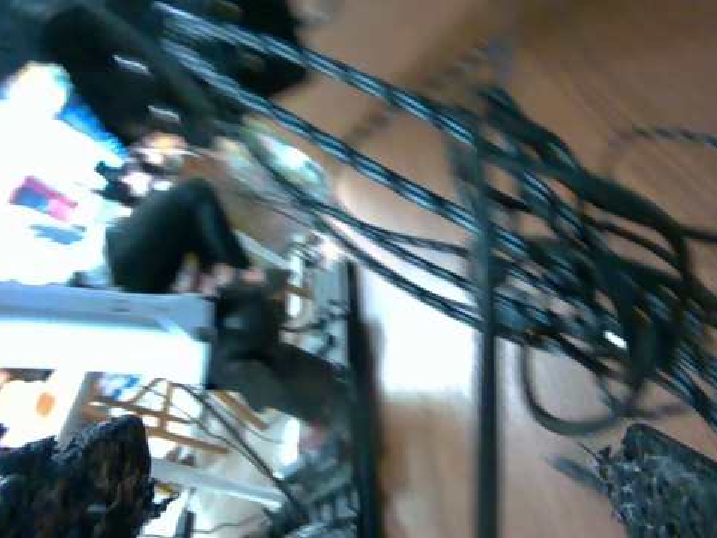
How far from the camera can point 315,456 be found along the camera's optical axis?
45.4cm

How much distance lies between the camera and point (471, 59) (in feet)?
2.230

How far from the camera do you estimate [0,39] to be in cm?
24.9

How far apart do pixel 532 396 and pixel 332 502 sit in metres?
0.195

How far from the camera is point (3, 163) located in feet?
7.635

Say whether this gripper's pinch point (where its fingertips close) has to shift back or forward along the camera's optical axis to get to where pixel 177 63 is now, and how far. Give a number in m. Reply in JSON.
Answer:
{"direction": "forward", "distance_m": 0.080}

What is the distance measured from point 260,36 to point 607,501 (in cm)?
31.2

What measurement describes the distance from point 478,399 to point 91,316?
0.311 m

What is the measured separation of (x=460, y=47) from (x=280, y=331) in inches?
20.95

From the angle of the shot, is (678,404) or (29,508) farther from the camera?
(678,404)

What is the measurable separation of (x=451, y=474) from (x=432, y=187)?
1.115 feet

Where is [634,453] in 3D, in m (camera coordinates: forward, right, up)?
(0.087, 0.051, -0.034)

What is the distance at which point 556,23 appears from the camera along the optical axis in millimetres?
560

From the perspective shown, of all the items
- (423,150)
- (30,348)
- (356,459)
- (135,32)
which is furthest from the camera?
(423,150)

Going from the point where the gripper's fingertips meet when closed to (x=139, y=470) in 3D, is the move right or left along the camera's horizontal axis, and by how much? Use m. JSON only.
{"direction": "left", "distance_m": 0.046}

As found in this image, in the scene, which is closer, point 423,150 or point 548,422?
point 548,422

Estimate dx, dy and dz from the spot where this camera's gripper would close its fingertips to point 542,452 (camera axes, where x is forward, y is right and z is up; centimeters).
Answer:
(22.7, 12.0, -9.0)

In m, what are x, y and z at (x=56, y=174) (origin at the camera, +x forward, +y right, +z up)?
(2.380, -1.433, 0.451)

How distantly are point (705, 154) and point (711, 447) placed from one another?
20.8cm

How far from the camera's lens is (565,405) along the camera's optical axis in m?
0.325

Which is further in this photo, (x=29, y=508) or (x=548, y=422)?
(x=548, y=422)

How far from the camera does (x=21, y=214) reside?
7.731 ft

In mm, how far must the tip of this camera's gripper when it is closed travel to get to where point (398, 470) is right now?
348

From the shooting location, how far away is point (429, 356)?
45.1 centimetres

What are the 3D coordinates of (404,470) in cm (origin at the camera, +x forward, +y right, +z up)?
(40.9, 3.9, -17.0)

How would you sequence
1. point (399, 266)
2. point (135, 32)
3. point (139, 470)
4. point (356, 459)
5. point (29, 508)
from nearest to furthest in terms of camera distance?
point (29, 508)
point (139, 470)
point (135, 32)
point (356, 459)
point (399, 266)

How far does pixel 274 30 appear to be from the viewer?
0.733ft
